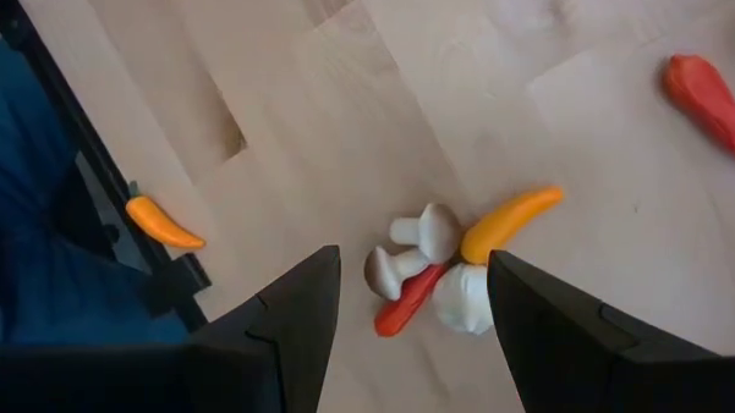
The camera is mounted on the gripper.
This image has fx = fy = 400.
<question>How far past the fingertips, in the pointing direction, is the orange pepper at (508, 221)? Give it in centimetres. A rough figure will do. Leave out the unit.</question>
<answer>7</answer>
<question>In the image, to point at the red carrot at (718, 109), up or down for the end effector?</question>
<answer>up</answer>
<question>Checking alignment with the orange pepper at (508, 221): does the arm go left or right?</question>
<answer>right</answer>
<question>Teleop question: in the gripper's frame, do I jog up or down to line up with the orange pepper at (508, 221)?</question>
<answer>down</answer>
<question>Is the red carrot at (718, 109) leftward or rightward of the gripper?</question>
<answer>right</answer>
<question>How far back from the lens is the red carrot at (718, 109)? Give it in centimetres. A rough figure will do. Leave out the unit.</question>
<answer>16</answer>
